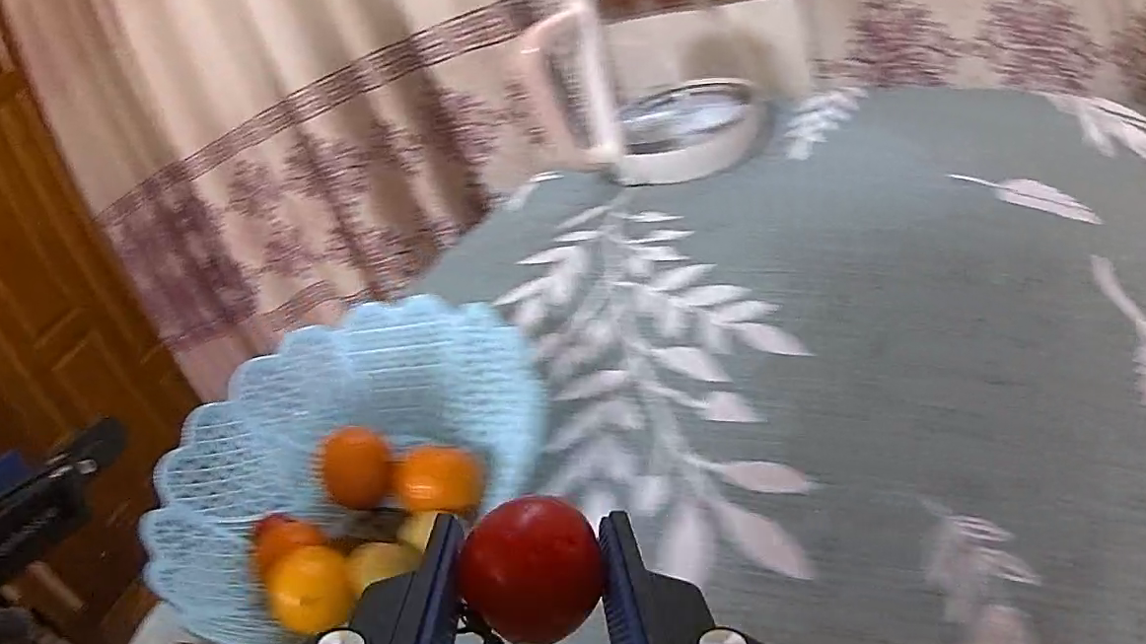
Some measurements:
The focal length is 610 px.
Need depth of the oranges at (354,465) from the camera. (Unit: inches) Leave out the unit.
10.4
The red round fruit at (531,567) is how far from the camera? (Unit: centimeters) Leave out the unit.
10.4
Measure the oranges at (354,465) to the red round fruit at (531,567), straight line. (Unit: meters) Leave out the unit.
0.178
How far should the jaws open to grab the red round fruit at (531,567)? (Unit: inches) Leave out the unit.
1.1
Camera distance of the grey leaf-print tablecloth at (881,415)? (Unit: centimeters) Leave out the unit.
23.0
